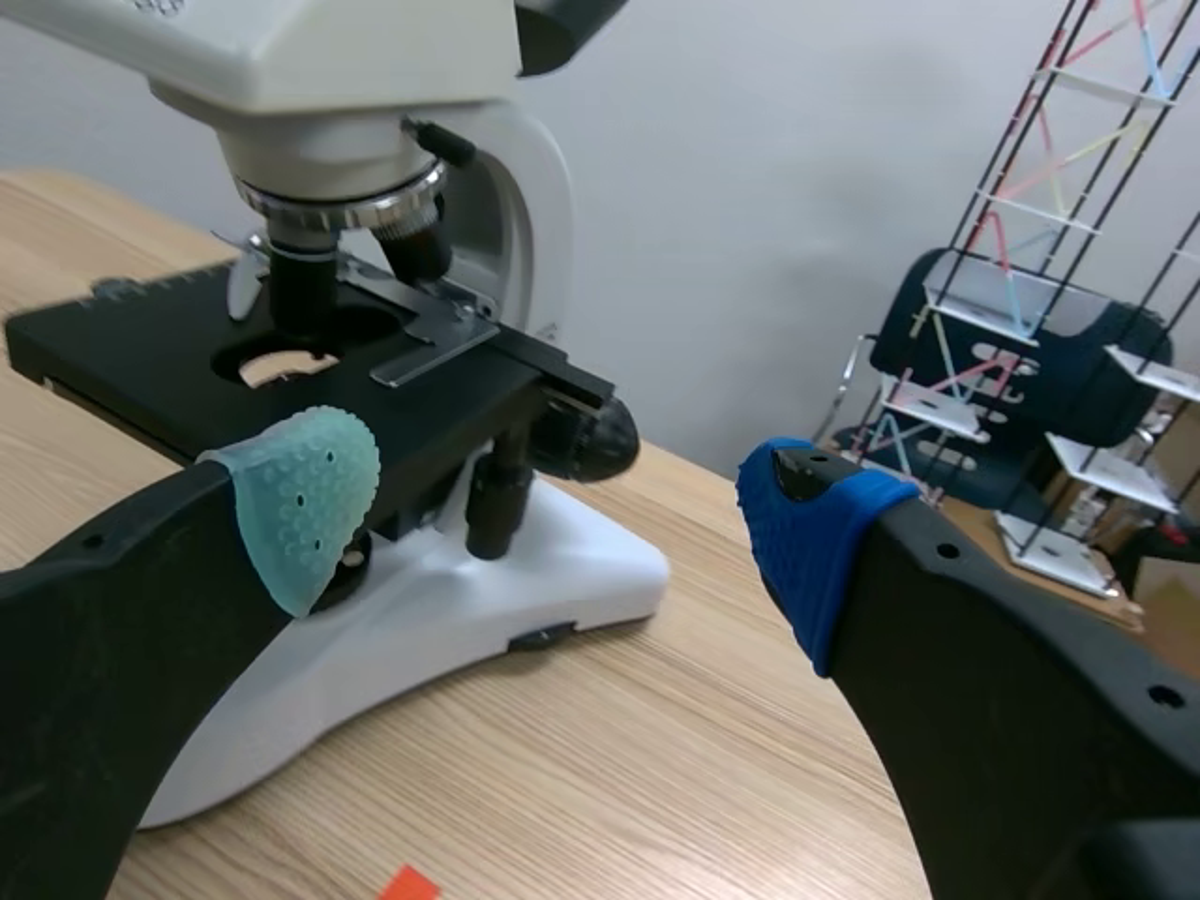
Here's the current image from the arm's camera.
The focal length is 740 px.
Operator: Determine whether the thin black control rod is wider than 0.5 in.
Robot: yep
Operator: Please compute the straight-line distance between the black stage at (169, 347) and the thin black control rod at (492, 509). I need it in inches. Number only.
Robot: 5.7
Operator: How far away does the black stage sit from the point where this was shot? I need it in inches. Number only.
Robot: 9.6
